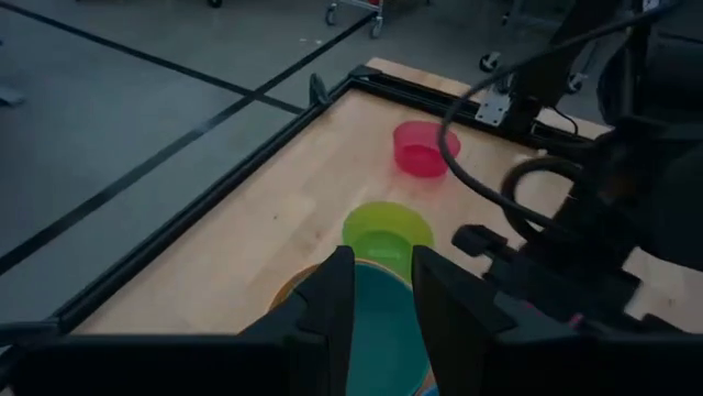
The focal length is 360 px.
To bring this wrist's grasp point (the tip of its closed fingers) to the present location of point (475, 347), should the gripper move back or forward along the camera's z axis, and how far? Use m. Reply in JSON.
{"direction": "back", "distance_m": 0.044}

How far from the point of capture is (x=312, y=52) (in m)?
2.554

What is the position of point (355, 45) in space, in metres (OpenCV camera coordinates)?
(0.006, -1.190, 2.720)

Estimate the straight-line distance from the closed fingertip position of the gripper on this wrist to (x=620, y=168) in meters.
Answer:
0.208

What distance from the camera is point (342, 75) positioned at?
7.727 ft

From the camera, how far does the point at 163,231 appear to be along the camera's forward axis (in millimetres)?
461

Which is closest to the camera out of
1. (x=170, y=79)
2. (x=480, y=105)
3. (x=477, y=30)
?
(x=480, y=105)

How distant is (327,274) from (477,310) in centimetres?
3.4

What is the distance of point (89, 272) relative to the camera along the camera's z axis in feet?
3.895

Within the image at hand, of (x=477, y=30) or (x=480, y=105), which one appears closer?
(x=480, y=105)

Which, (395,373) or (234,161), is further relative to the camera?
(234,161)

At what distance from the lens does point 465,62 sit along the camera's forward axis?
273.3cm

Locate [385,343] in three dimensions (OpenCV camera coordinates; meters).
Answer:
(0.033, 0.152, 0.379)

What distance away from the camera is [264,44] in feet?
8.421

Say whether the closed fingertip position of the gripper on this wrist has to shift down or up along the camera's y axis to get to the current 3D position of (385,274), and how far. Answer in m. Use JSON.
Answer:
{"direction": "down", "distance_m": 0.061}

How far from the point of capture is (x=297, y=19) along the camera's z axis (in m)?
2.974

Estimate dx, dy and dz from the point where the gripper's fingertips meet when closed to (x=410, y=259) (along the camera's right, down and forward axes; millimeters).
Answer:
(66, 60, 379)

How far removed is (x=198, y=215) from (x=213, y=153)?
4.206 feet

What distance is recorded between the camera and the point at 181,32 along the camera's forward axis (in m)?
2.563

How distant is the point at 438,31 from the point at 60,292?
318.5 cm

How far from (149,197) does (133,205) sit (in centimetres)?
6.6

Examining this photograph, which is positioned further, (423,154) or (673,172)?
(423,154)

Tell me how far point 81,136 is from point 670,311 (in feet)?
7.002

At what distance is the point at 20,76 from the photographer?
6.417 ft

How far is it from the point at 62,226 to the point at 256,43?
179.0 centimetres

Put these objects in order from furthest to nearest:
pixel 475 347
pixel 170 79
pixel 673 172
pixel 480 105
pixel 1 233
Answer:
pixel 170 79
pixel 1 233
pixel 480 105
pixel 673 172
pixel 475 347

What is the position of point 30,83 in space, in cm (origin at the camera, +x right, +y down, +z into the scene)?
(-177.2, -64.4, 192.4)
